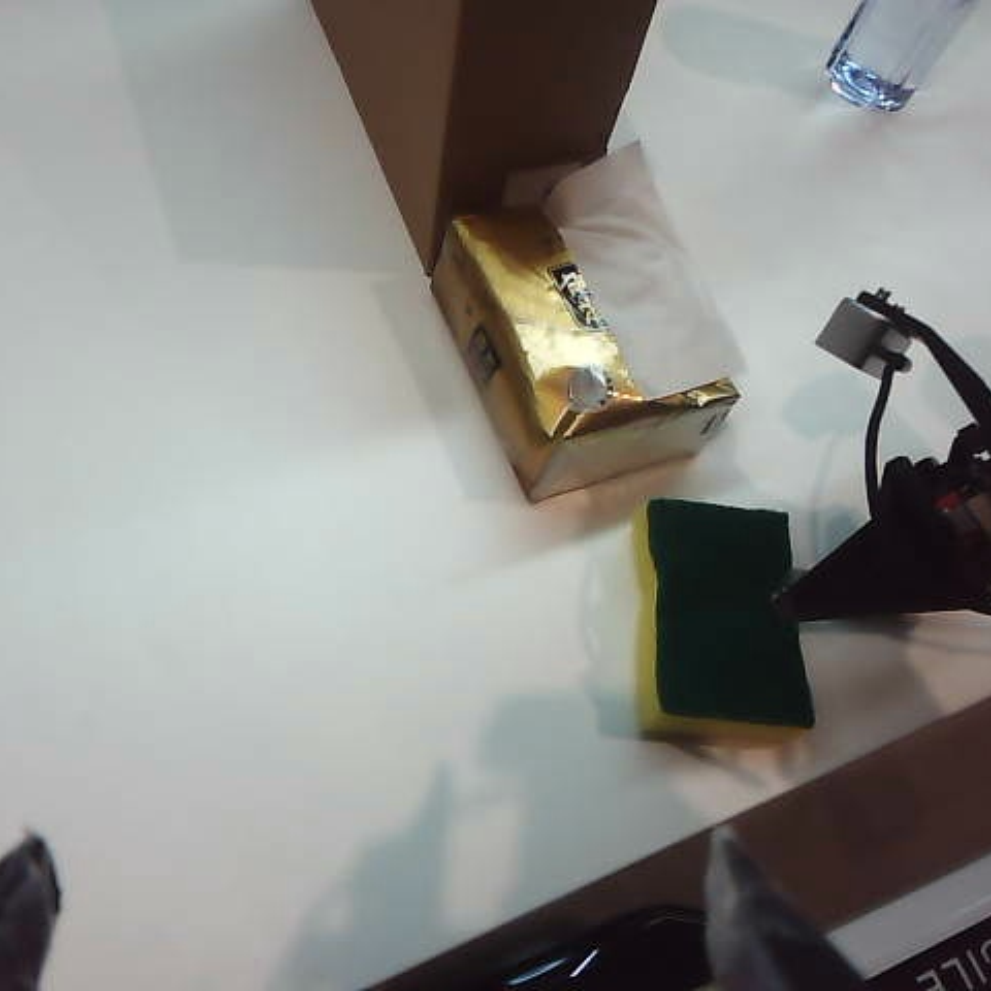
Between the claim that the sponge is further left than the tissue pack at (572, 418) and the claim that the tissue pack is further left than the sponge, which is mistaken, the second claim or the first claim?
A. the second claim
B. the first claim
B
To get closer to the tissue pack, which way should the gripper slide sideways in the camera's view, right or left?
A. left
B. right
B
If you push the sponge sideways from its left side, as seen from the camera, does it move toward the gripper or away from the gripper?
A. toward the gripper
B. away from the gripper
B
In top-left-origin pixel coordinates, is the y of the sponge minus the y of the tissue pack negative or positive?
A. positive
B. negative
A
